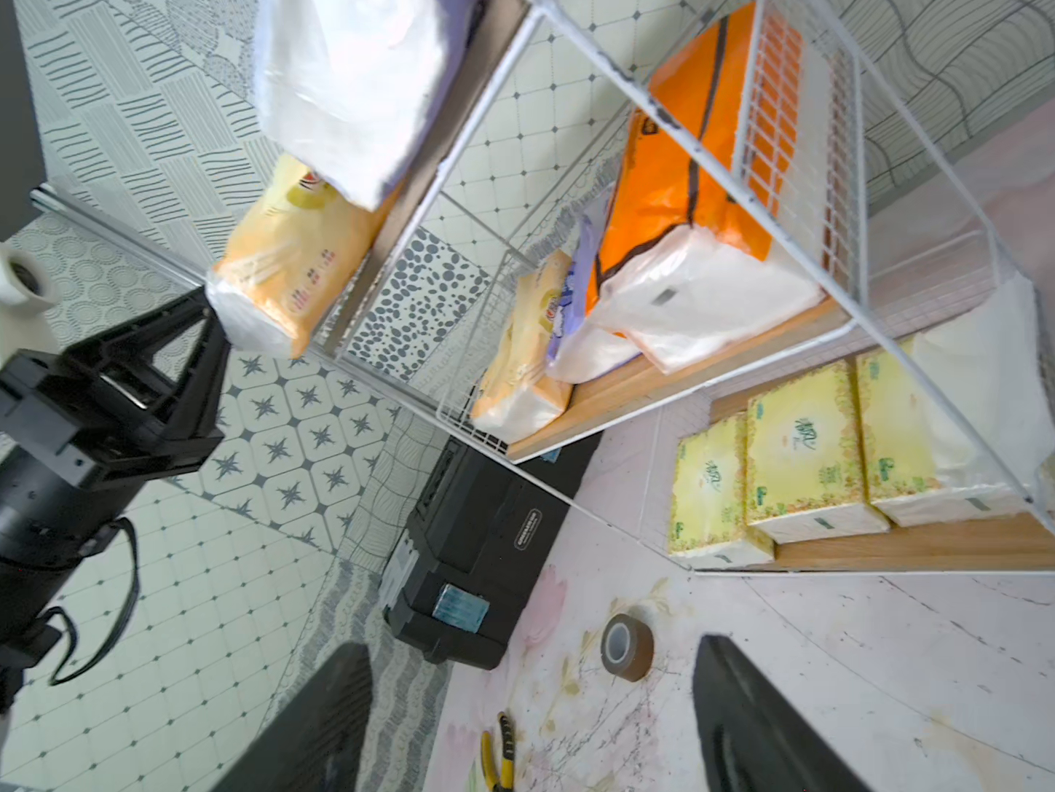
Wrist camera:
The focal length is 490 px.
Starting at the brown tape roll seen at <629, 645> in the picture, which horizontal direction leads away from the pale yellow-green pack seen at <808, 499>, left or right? Left
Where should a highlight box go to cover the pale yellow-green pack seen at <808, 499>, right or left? Right
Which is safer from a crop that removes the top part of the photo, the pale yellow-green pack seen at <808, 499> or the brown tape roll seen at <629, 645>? The brown tape roll
